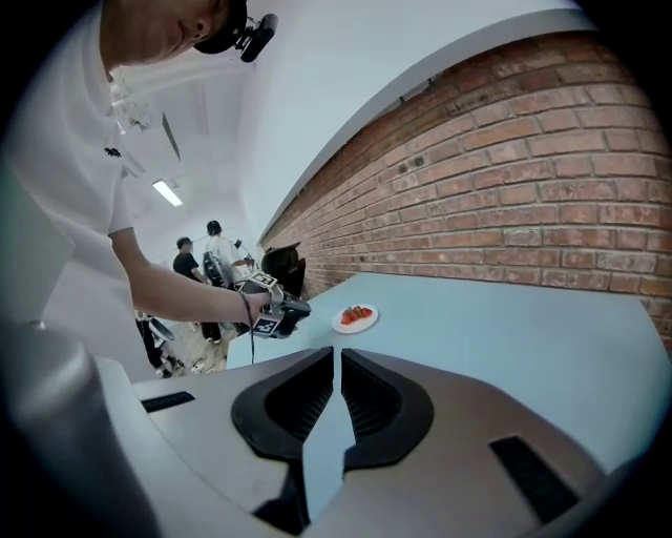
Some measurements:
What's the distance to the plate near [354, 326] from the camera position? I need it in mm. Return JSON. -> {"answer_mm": 459}
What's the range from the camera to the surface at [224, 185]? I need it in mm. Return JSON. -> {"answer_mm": 3044}
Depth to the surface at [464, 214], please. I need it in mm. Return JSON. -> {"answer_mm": 412}
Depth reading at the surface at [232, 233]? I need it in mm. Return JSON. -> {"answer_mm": 3600}
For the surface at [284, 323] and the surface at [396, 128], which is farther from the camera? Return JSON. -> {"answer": "surface at [396, 128]"}
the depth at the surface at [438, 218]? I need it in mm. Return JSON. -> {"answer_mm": 488}
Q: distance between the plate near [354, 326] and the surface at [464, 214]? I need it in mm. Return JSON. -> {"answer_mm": 493}
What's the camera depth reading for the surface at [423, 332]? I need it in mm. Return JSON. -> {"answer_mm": 352}
